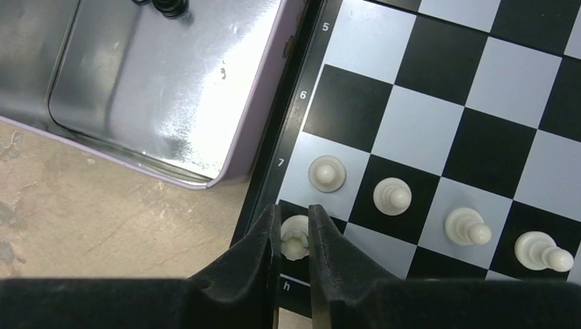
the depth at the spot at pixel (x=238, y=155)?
Around 14.7 cm
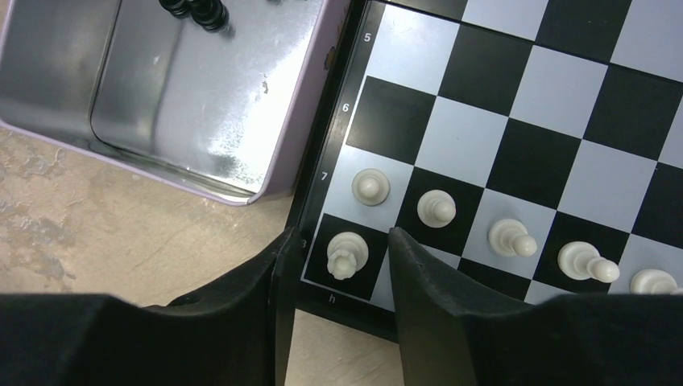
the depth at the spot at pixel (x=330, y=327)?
Around 17.6 cm
